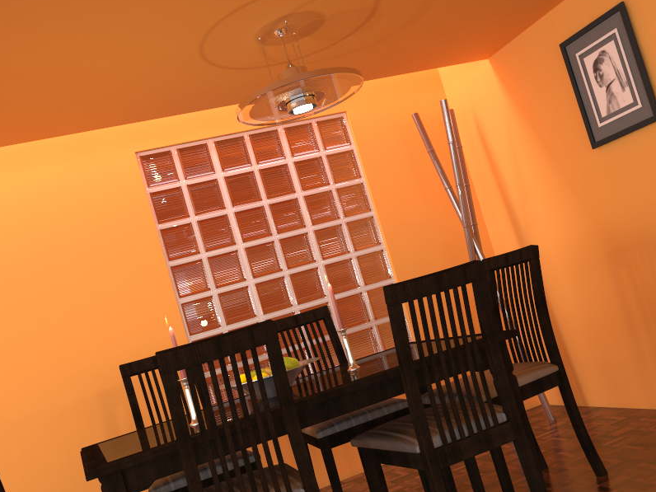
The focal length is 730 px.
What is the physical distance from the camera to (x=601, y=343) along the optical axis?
329 centimetres

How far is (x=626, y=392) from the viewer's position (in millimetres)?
3215

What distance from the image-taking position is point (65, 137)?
3.22 meters

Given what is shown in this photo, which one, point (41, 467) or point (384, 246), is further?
point (384, 246)

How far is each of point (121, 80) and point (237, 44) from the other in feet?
1.34

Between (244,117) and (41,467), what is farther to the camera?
(41,467)

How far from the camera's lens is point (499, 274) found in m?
2.70

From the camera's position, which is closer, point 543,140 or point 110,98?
point 110,98

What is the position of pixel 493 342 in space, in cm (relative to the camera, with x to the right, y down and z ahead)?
(43, 25, 191)

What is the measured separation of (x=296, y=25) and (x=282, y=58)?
0.90 ft

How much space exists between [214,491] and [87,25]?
4.25ft

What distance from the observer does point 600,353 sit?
10.9 ft

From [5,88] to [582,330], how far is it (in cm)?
260

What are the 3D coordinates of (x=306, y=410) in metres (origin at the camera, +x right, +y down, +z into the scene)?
(-0.06, 0.44, 1.94)

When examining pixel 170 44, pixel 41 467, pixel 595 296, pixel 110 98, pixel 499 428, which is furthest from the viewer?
pixel 595 296

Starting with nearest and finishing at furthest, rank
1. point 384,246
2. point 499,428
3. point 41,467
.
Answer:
point 499,428 → point 41,467 → point 384,246

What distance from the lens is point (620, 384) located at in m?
3.24

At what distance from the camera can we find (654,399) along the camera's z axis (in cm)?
307

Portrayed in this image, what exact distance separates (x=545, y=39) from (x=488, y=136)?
622mm

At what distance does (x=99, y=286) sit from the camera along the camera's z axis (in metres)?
3.16

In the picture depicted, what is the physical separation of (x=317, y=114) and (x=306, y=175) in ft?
1.03

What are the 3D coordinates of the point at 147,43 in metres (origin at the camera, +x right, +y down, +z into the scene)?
(-0.55, -0.62, 2.23)

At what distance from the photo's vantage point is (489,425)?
74.0 inches
